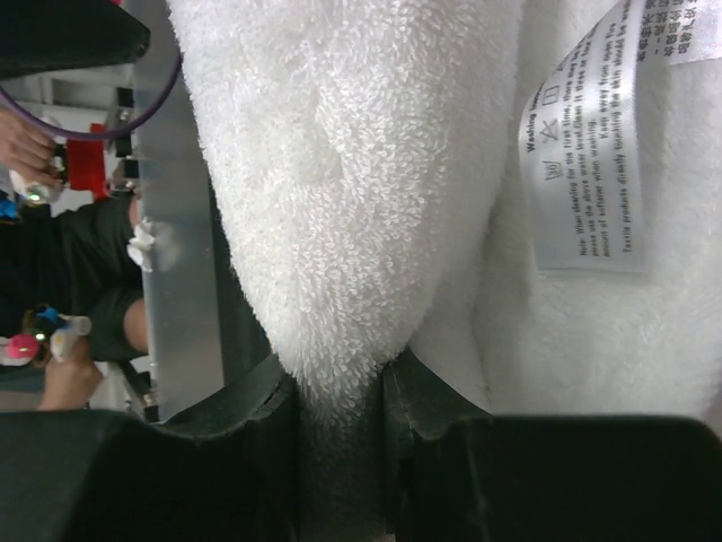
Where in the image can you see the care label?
(587, 146)
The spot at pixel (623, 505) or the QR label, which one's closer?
I don't see any QR label in this image.
